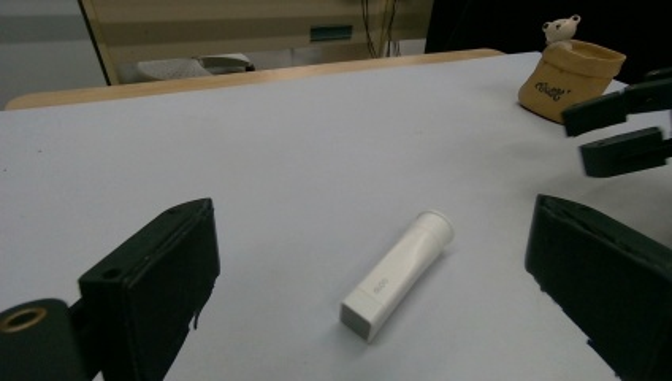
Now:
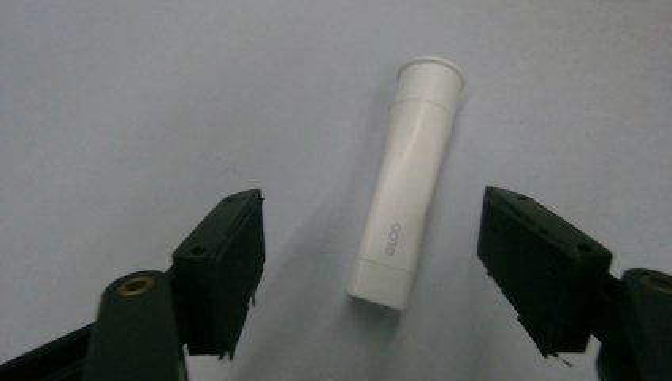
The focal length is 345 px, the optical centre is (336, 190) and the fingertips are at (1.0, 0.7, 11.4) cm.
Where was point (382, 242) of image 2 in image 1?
[373, 284]
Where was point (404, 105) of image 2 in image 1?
[415, 228]
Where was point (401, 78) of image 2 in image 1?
[418, 219]
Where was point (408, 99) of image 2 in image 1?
[419, 226]
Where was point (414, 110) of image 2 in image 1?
[421, 232]
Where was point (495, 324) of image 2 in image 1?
out of view
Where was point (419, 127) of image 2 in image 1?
[419, 241]
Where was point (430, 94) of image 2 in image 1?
[432, 229]
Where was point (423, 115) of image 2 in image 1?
[425, 237]
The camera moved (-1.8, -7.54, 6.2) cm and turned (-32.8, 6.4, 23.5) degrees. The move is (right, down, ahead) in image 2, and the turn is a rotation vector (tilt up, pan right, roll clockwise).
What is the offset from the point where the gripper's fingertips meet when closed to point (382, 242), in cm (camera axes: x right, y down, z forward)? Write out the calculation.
Match in image 1: (373, 284)
Lens distortion: small
With the camera's turn undone = (373, 284) rotated by (32.8, -6.4, -23.5) degrees = (328, 71)
Shift in y = 71 − 242 = -171 px
Pixels from centre = 71 − 190 = -119 px
Depth = (focal length × move down − pixels from centre × move ahead) ÷ shift = (345 × (-7.54) − (-119) × 6.2) ÷ (-171) = (-2601.3 − (-737.8)) ÷ (-171) = -1863.5 ÷ (-171) = 10.9 cm
Right of the camera = (x − centre x) × depth ÷ focal length = (382 − 336) × 10.9 ÷ 345 = 1.5 cm
Down from the camera = (y − centre y) × depth ÷ focal length = (242 − 190) × 10.9 ÷ 345 = 1.6 cm
From the fingertips = (right, down, depth) − fingertips = (1.5, 1.6, 10.9) − (1.0, 0.7, 11.4) = (0.5, 0.9, -0.5) cm
Would closing now pinch that exact spot? yes
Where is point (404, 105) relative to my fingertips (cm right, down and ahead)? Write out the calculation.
Match in image 1: (415, 228)
Lens distortion: small
With the camera's turn undone = (415, 228) rotated by (32.8, -6.4, -23.5) degrees = (348, -8)
Shift in y = -8 − 105 = -113 px
Pixels from centre = -8 − 190 = -198 px
Depth = (focal length × move down − pixels from centre × move ahead) ÷ shift = (345 × (-7.54) − (-198) × 6.2) ÷ (-113) = (-2601.3 − (-1227.6)) ÷ (-113) = -1373.7 ÷ (-113) = 12.2 cm
Right of the camera = (x − centre x) × depth ÷ focal length = (404 − 336) × 12.2 ÷ 345 = 2.4 cm
Down from the camera = (y − centre y) × depth ÷ focal length = (105 − 190) × 12.2 ÷ 345 = -3.0 cm
From the fingertips = (right, down, depth) − fingertips = (2.4, -3.0, 12.2) − (1.0, 0.7, 11.4) = (1.4, -3.7, 0.8) cm
Would closing now pinch that exact spot? no
